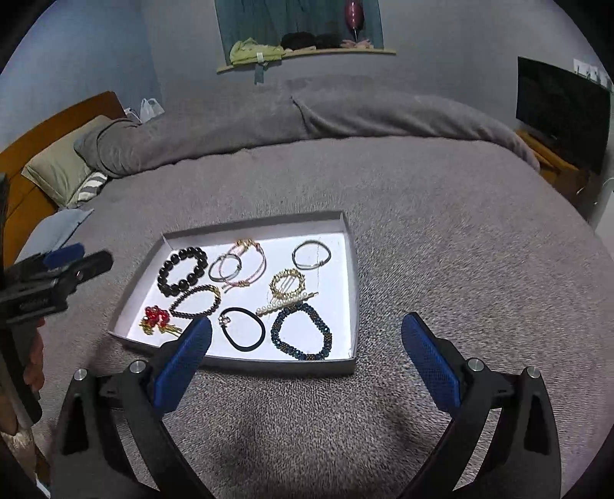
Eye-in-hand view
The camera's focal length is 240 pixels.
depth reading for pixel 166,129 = 80.0 centimeters
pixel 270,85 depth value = 97.4 centimeters
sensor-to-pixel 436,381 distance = 7.0 centimeters
